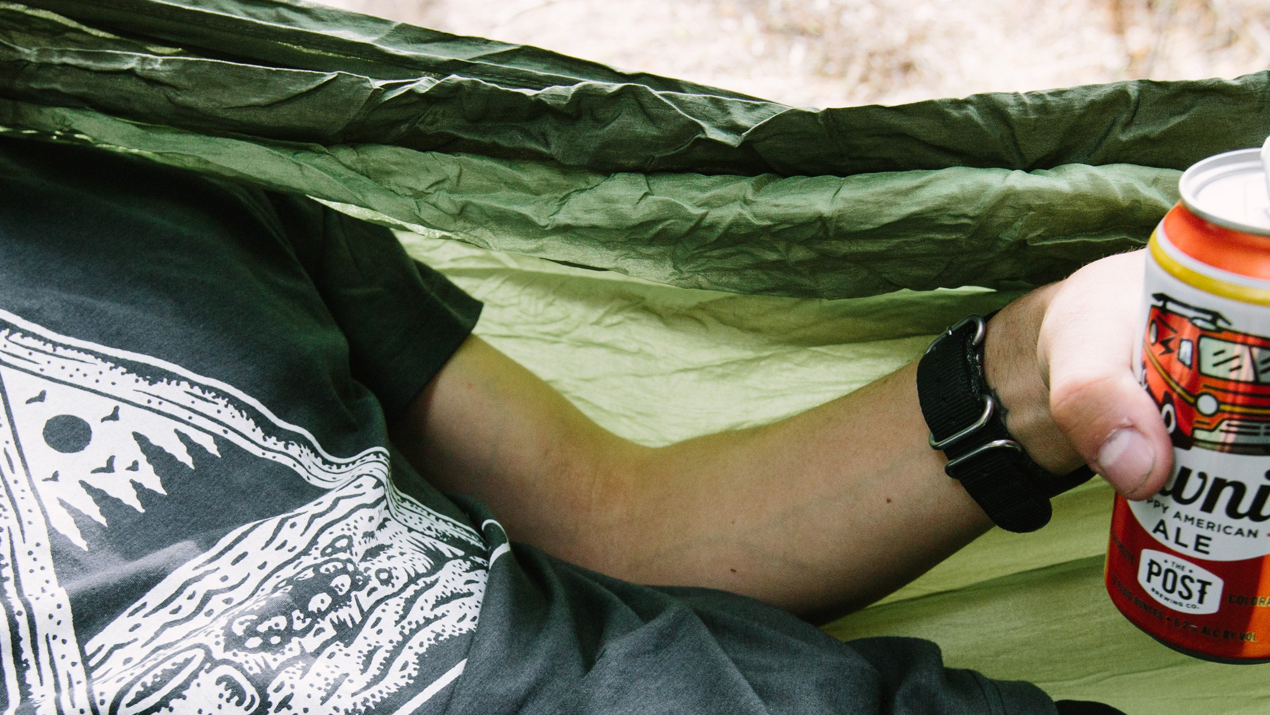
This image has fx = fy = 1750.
(1) How far is the black wristwatch located at (983, 433) from the beer can located at (1265, 390)? Answer in inches. Digits only.
Solution: 5
(2) How far does the beer can located at (1265, 390) lie from the point of view of this shot? Answer in inches. Digits only.
Solution: 15
(3) depth of point (274, 347)
Answer in inches. Digits only.
Solution: 21
(4) What is the direct line distance between point (274, 347) and point (733, 162)? Answer in inches. Digits only.
Solution: 6
